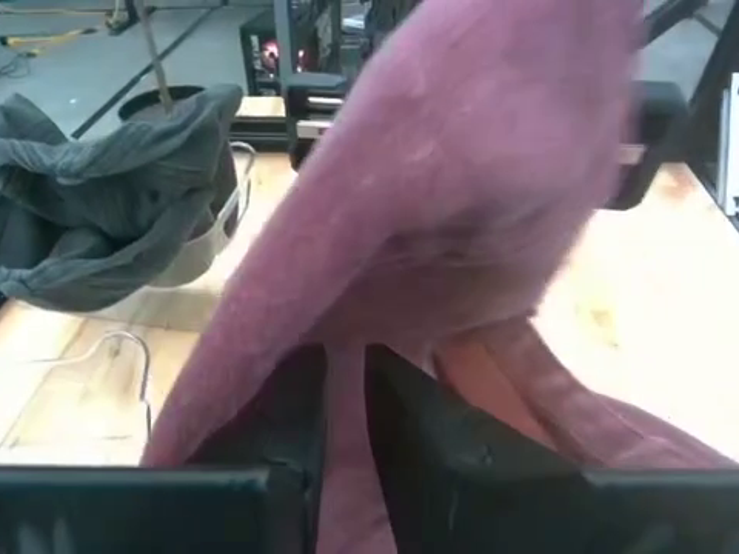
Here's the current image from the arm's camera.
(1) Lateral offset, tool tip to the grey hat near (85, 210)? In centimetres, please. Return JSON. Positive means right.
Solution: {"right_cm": -15.7}
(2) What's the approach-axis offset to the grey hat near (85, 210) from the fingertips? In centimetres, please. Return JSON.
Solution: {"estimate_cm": 23.5}
